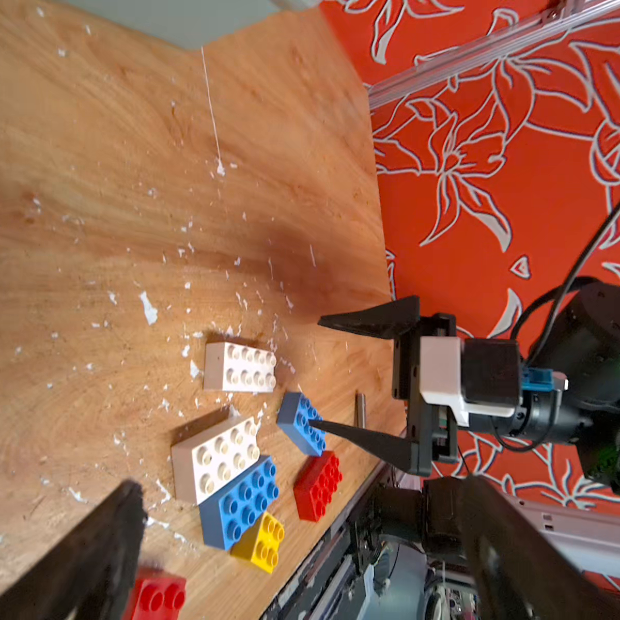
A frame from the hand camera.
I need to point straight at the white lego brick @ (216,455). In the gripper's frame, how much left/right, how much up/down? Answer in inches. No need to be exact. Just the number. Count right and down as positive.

(-2, +4)

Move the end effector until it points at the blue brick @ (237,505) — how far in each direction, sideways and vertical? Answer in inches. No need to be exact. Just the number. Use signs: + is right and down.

(-1, +5)

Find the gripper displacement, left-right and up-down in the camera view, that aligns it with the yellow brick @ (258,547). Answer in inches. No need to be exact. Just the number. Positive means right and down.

(-1, +7)

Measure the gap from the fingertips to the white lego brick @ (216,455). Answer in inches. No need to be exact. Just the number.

6

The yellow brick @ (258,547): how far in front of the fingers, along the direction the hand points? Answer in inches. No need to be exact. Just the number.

3

